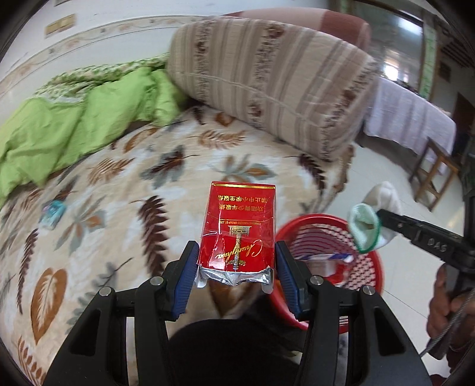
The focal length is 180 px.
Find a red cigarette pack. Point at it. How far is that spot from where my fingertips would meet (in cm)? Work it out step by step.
Where the fingertips would meet: pixel (236, 245), depth ≈ 13.1 cm
Red cigarette pack: pixel (239, 229), depth ≈ 12.2 cm
Ahead = object depth - fingertip depth = 12.2 - 13.1 = -0.9 cm
Right of the fingertips ≈ 0.2 cm
Down from the fingertips ≈ -1.4 cm
Total distance = √(ahead² + right² + down²) = √((-0.9)² + 0.2² + (-1.4)²) = 1.7 cm
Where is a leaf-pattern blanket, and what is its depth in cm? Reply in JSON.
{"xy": [113, 208], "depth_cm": 32.2}
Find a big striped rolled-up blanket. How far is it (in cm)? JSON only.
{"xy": [267, 89], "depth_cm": 43.5}
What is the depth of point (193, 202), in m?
0.33
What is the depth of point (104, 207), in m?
0.33
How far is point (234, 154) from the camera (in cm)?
46.0
